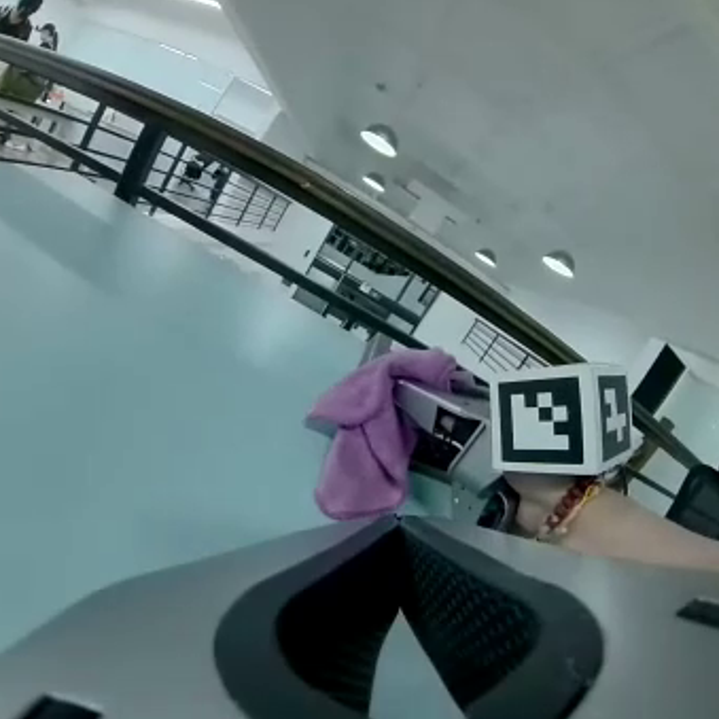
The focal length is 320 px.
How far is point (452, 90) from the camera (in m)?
3.23
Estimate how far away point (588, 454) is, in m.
0.16
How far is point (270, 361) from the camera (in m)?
0.39
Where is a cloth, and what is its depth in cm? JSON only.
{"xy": [357, 440], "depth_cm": 28.8}
